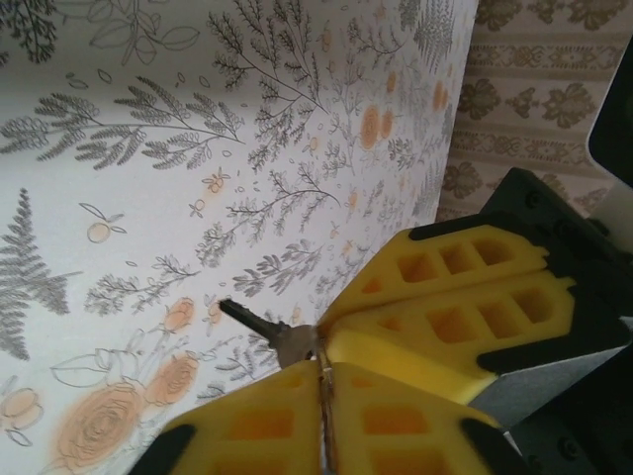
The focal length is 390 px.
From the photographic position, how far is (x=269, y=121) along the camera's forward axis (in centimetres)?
22.4

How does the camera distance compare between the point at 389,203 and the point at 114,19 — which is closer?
the point at 114,19

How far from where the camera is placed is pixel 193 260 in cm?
19.8

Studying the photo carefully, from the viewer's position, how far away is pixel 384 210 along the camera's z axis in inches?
17.07

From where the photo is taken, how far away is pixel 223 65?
18.3cm

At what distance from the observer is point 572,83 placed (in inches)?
23.16

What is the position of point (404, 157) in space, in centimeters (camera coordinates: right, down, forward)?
(9.8, -9.4, 44.9)

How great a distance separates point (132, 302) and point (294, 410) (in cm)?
12.9

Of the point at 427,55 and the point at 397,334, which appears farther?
the point at 427,55

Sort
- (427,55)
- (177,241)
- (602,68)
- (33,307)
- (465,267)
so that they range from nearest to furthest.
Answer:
(465,267) → (33,307) → (177,241) → (427,55) → (602,68)

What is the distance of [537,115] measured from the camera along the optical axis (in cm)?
61.9

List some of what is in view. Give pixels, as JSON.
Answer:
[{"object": "small metal key", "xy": [269, 330]}]

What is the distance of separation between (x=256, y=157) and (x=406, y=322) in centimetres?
15.3

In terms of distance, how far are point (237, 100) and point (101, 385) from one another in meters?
0.15

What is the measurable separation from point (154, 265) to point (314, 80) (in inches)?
6.15

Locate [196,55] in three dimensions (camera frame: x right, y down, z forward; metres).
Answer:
(-0.055, -0.081, 0.169)

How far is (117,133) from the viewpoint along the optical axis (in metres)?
0.15

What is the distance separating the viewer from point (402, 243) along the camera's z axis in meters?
0.12
